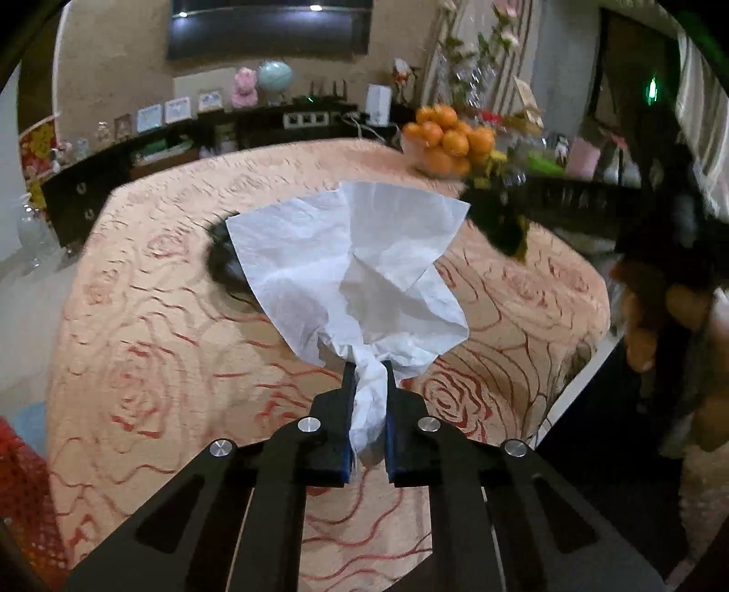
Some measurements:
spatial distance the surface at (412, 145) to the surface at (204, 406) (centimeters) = 51.6
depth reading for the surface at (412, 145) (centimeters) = 46.4
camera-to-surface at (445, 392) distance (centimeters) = 17.1
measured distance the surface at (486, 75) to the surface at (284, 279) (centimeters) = 68.9
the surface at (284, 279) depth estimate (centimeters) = 12.4
